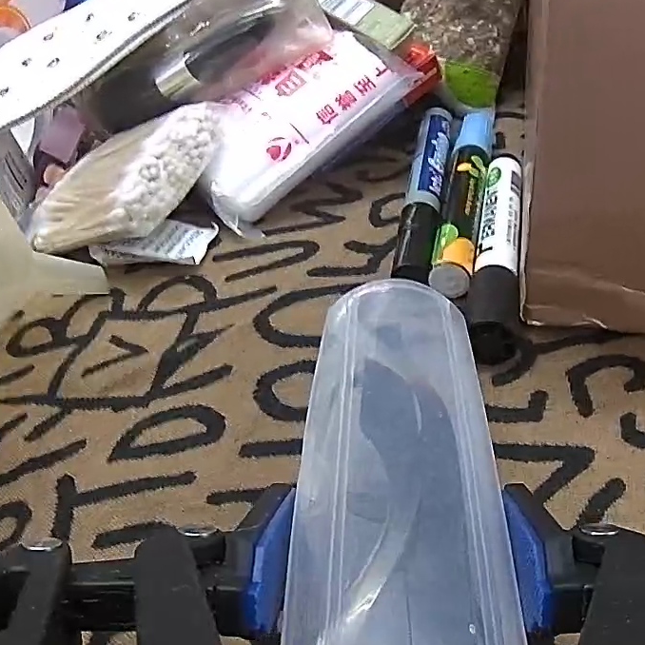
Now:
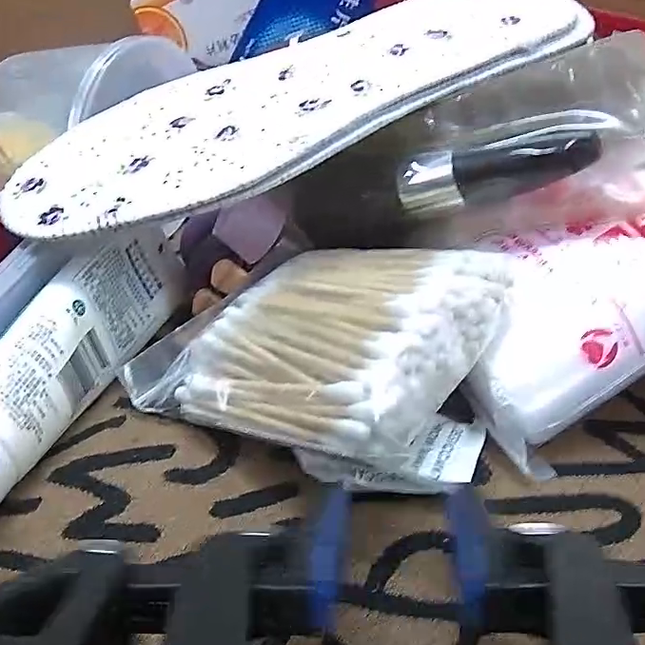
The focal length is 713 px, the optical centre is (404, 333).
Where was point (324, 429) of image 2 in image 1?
[104, 222]
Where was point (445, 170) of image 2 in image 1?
[182, 62]
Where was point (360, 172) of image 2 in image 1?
[136, 81]
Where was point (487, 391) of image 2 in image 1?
[210, 190]
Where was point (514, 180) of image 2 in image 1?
[225, 57]
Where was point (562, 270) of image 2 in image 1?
[256, 108]
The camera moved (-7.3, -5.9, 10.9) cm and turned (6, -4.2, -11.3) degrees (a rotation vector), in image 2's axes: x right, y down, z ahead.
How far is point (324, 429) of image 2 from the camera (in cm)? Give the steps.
In image 1: (104, 222)
Lens distortion: too large to triangulate
Depth by eye ≈ 16.9 cm
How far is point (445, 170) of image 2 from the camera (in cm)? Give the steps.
In image 1: (182, 62)
Lens distortion: too large to triangulate
Depth by eye ≈ 22.4 cm
